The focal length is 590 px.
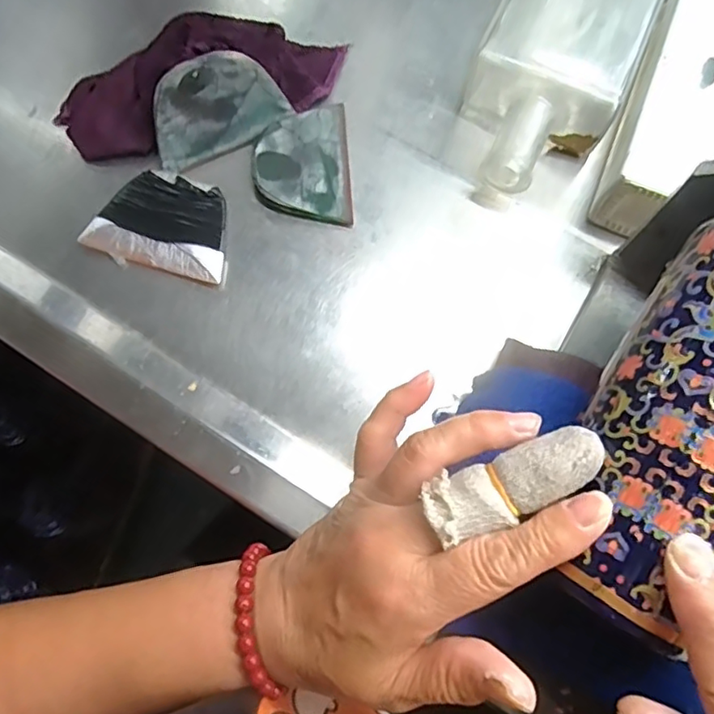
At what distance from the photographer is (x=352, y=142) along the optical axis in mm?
373

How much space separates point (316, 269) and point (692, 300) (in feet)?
0.660

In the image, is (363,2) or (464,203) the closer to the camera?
(464,203)

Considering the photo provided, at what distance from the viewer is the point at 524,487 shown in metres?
0.212

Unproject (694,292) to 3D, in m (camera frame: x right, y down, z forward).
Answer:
(0.126, -0.024, 0.219)

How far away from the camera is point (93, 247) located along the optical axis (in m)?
0.351

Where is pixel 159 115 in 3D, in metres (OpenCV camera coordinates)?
(-0.119, -0.146, 0.355)

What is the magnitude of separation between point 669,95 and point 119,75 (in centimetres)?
33.2

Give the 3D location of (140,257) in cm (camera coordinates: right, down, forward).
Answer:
(-12.8, -5.9, 34.8)

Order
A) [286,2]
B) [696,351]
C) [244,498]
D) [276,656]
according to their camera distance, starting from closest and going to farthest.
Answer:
[696,351] < [276,656] < [244,498] < [286,2]

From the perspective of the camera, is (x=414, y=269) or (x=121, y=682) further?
(x=414, y=269)

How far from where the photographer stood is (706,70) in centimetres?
34.0

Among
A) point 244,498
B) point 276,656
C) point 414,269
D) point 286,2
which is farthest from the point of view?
point 286,2

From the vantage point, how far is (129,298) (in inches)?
13.64

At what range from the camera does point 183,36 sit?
0.374m

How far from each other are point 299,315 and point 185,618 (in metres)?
0.168

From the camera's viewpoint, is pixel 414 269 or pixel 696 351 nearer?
pixel 696 351

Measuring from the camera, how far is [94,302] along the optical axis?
345 mm

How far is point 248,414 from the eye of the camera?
1.063 ft

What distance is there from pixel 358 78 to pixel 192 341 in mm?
205

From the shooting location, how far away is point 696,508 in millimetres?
198

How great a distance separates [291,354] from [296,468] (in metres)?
0.065

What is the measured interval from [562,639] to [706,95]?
305 mm
